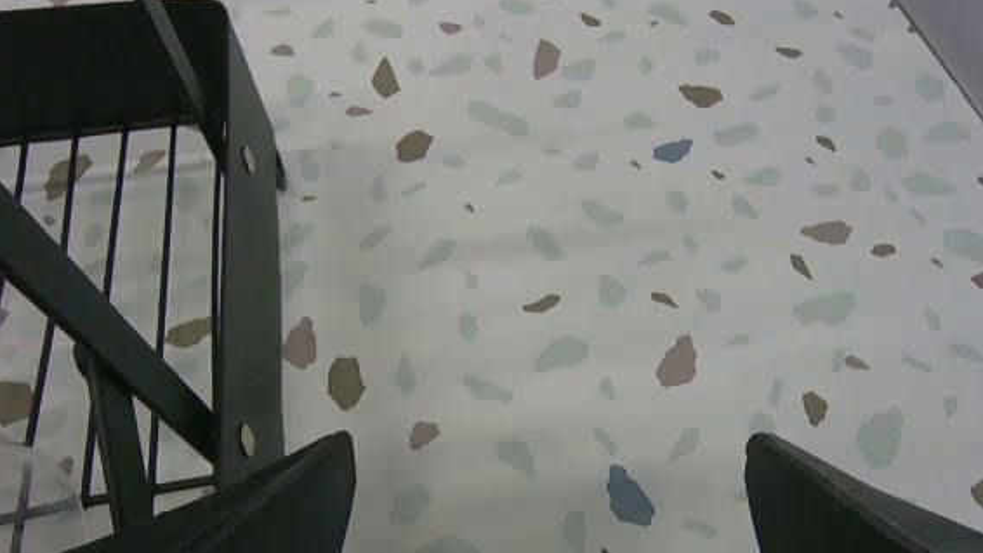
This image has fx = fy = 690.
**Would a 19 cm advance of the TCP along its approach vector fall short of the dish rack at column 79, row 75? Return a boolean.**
false

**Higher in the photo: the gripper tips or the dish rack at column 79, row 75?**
the dish rack at column 79, row 75

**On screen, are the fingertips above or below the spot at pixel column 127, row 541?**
above

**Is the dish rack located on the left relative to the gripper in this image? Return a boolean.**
true

